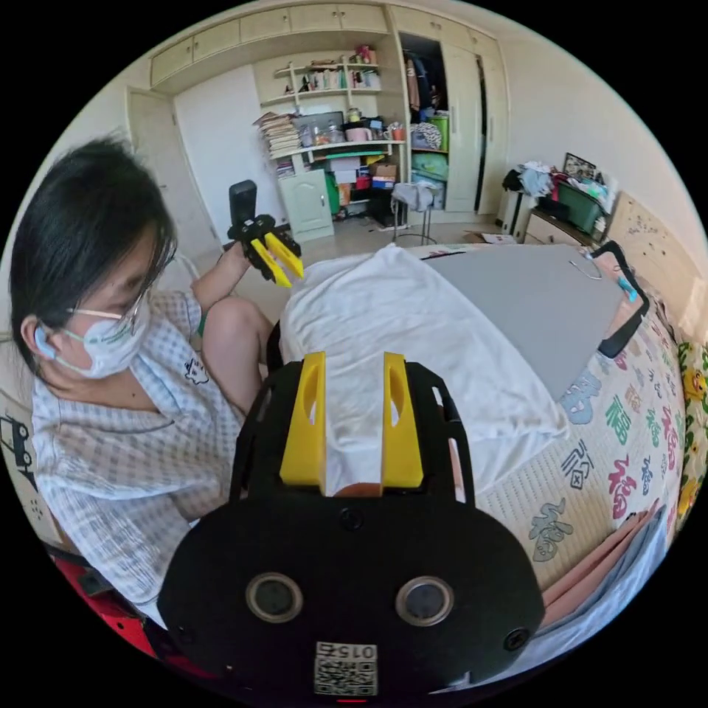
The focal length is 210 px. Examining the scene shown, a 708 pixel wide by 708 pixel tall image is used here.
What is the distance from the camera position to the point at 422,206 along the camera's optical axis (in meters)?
1.11

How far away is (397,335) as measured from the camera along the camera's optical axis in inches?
12.43

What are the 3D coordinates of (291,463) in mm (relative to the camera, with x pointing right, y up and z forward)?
(-20, -35, 63)

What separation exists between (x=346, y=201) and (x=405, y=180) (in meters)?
0.60

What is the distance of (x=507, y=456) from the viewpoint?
0.20m

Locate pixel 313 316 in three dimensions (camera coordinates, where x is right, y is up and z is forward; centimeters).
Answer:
(-7.0, 7.8, 37.0)

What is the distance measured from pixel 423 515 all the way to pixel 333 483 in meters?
0.22

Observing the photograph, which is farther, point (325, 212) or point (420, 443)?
point (325, 212)

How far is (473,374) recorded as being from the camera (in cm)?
27.2

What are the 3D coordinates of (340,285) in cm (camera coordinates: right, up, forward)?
(-2.3, 14.5, 39.9)

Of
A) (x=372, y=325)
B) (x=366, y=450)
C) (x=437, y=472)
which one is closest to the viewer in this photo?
(x=437, y=472)

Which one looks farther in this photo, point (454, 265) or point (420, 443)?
point (454, 265)

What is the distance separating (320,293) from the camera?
39.7 cm

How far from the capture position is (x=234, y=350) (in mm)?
392

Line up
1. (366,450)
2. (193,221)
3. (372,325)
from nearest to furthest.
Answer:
(366,450), (372,325), (193,221)

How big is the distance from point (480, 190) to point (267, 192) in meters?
2.21

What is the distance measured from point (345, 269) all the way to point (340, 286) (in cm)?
7.5

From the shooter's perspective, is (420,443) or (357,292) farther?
(357,292)

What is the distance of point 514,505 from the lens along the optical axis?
0.17 metres

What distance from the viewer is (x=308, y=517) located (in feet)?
0.14

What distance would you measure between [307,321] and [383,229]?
5.950 feet

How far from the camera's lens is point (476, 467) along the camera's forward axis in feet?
0.67

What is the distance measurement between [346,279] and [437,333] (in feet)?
0.70
